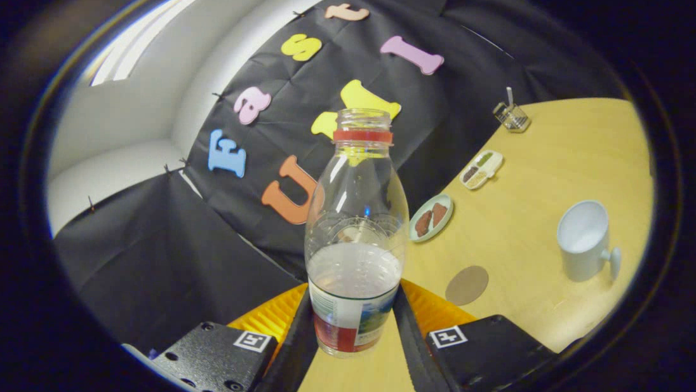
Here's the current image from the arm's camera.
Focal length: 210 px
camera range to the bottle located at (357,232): 9.0 centimetres
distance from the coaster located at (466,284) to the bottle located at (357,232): 35.3 centimetres
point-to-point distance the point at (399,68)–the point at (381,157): 96.8 centimetres
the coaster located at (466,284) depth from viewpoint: 31.1 centimetres
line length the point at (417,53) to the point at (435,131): 48.1 centimetres
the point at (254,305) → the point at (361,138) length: 106.7 centimetres
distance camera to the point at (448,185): 74.4 centimetres
